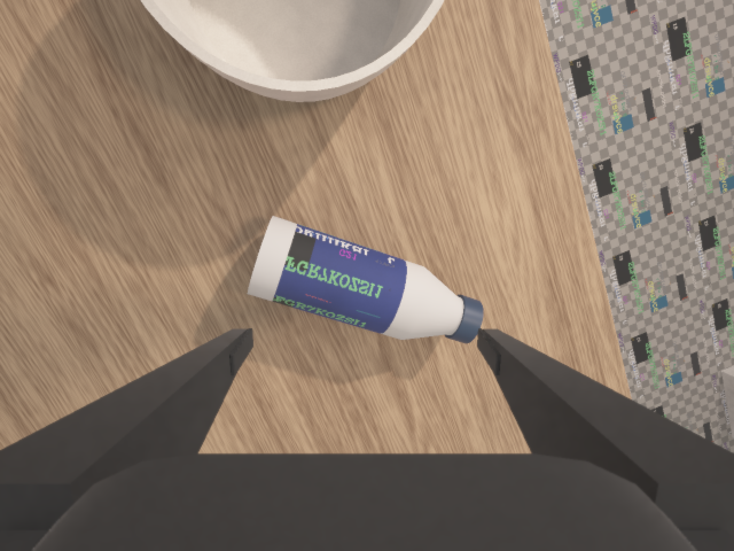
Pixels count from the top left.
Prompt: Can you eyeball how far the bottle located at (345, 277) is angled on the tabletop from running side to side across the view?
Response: 20°

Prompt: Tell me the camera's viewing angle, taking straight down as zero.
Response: 16°

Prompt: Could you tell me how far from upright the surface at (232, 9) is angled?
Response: 90°

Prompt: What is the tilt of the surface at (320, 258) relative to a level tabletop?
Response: 32°

